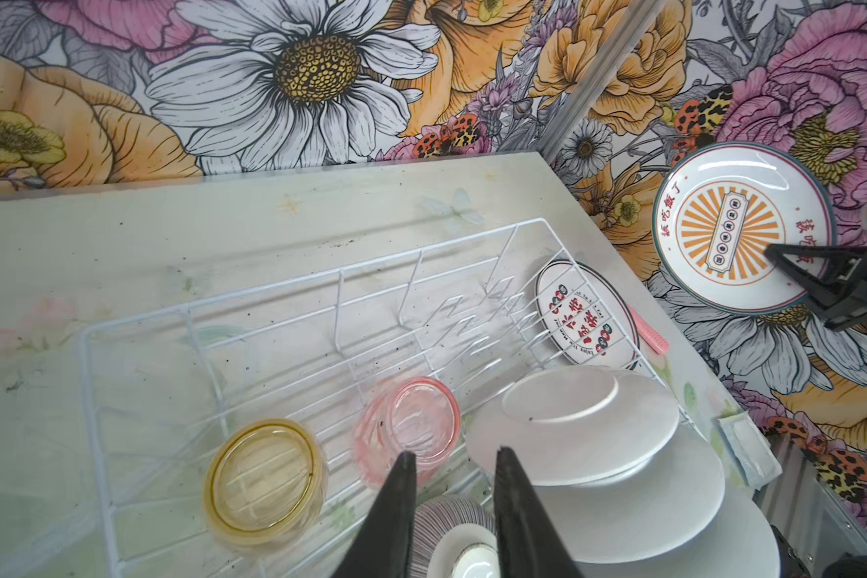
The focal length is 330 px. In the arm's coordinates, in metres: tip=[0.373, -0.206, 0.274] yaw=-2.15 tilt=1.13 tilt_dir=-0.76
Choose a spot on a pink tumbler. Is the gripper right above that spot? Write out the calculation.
Pink tumbler: at (412, 414)
Spot straight below the gripper: (343, 520)
Offset right in the image ~ 0.026 m
Offset up in the image ~ 0.057 m
Image right, in the arm's axes = (cos(yaw), sin(yaw)) = (cos(-2.15), sin(-2.15)) = (-0.547, -0.837)
Image up, in the arm's axes = (-sin(yaw), cos(yaw)) = (0.837, -0.547)
Move = offset right * image right + offset up * image up = 0.026 * (-0.547, -0.837) + 0.057 * (0.837, -0.547) = (0.033, -0.053) m
Goal = tip + move = (0.373, -0.206) + (0.033, -0.053) = (0.406, -0.259) m
Length of the move = sqrt(0.033**2 + (-0.053)**2) = 0.062 m
Lined up (within 0.02 m)? 0.062 >= 0.02, so no
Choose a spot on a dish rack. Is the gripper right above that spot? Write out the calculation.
Dish rack: at (288, 349)
Spot straight below the gripper: (343, 520)
Offset right in the image ~ -0.083 m
Offset up in the image ~ 0.138 m
Image right, in the arm's axes = (cos(yaw), sin(yaw)) = (cos(-2.15), sin(-2.15)) = (-0.547, -0.837)
Image up, in the arm's axes = (-sin(yaw), cos(yaw)) = (0.837, -0.547)
Move = offset right * image right + offset up * image up = -0.083 * (-0.547, -0.837) + 0.138 * (0.837, -0.547) = (0.161, -0.006) m
Goal = tip + move = (0.373, -0.206) + (0.161, -0.006) = (0.534, -0.212) m
Length of the move = sqrt(0.161**2 + (-0.006)**2) = 0.161 m
Lined up (within 0.02 m)? 0.161 >= 0.02, so no
